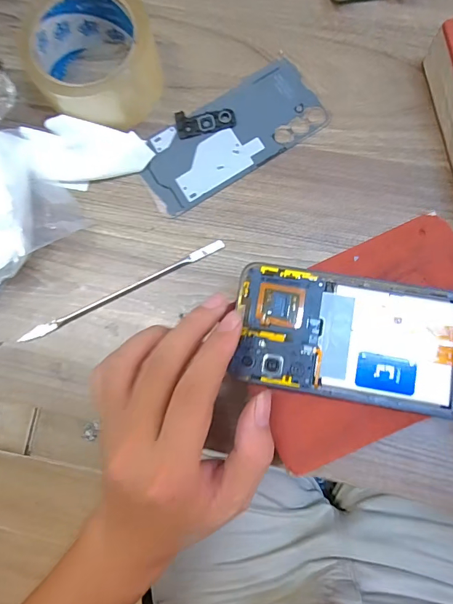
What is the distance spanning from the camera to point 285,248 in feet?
0.970

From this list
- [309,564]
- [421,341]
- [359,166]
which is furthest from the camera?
[309,564]

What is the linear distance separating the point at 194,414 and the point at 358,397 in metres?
0.101

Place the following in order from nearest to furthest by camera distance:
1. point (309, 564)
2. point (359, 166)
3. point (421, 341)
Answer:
point (421, 341)
point (359, 166)
point (309, 564)

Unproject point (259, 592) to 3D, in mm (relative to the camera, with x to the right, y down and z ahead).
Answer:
(32, 286, 378)

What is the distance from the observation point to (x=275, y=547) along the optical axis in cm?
40.1

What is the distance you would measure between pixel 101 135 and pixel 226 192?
110 millimetres

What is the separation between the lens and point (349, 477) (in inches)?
10.55

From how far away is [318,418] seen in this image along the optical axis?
0.234 m

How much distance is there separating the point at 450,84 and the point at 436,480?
10.99 inches

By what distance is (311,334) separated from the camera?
0.781 ft

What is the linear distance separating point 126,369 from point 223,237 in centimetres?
13.5

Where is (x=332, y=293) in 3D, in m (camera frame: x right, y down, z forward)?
(0.066, -0.006, 0.241)

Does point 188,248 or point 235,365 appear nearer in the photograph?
point 235,365

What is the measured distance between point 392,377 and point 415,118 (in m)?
0.212

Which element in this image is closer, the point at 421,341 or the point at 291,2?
the point at 421,341

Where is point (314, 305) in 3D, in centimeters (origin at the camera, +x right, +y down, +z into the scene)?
(5.5, 0.3, 24.1)

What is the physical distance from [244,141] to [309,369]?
18.9 centimetres

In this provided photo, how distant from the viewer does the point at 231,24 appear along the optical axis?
1.082 feet

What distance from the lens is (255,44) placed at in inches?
12.76

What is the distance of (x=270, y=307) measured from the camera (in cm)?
24.2

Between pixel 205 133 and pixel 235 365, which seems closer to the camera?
pixel 235 365

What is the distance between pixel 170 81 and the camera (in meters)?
0.321
